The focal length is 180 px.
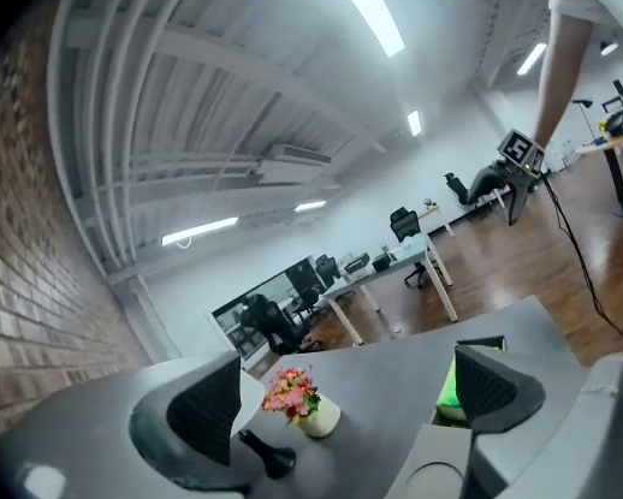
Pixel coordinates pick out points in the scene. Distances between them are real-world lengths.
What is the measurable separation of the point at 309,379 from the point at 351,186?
198.32 inches

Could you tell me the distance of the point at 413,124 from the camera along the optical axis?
2227mm

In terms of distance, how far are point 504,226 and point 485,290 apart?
1719 mm

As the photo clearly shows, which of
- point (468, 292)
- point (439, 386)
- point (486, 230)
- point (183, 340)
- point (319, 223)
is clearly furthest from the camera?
point (319, 223)

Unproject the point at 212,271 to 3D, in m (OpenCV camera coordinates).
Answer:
(-2.351, 0.489, 4.109)

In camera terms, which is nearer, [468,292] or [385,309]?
[468,292]

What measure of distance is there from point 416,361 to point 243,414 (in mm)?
446

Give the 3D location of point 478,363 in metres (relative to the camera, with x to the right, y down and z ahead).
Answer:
(0.088, 0.063, 0.062)

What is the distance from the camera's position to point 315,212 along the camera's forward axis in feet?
18.571

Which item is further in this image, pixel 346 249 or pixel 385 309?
pixel 346 249

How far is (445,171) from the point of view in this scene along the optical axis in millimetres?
3349

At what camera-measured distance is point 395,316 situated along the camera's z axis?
2105 mm

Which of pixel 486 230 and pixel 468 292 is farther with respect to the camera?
pixel 486 230

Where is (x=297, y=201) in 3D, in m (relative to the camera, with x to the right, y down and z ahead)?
(-0.403, -1.349, 5.048)

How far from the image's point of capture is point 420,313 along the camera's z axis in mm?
1793

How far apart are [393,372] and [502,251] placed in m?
2.473

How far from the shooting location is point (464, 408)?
0.066 meters

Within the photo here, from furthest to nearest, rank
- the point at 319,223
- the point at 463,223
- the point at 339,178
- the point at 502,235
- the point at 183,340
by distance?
the point at 319,223
the point at 339,178
the point at 463,223
the point at 183,340
the point at 502,235

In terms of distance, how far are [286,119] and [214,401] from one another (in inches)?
112.42

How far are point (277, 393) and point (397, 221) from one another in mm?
2823

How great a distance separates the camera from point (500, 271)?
4.330 ft

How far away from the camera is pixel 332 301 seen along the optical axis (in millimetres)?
2040

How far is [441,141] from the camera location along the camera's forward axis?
315.3 centimetres
